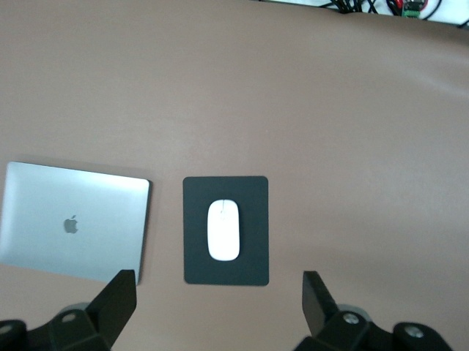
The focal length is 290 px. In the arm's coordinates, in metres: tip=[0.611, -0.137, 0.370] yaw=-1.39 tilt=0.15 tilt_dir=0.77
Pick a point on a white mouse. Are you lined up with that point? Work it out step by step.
White mouse: at (223, 215)
Going straight down, the gripper lands at: (248, 218)
Offset right in the picture ≈ -0.045 m
Offset up in the picture ≈ 0.009 m
Picture right, in the arm's axes = (cos(yaw), sin(yaw)) = (cos(-1.39), sin(-1.39)) = (0.180, -0.984)
Picture up, in the arm's axes = (-sin(yaw), cos(yaw)) = (0.984, 0.180)
Move = offset right × picture right + offset up × picture up = -0.045 × (0.180, -0.984) + 0.009 × (0.984, 0.180) = (0.001, 0.046) m
Target = tip + move = (0.611, -0.137) + (0.001, 0.046) = (0.612, -0.091) m
Distance to move = √(0.001² + 0.046²) = 0.046 m
Lined up (within 0.02 m)? 0.046 ≥ 0.02, so no
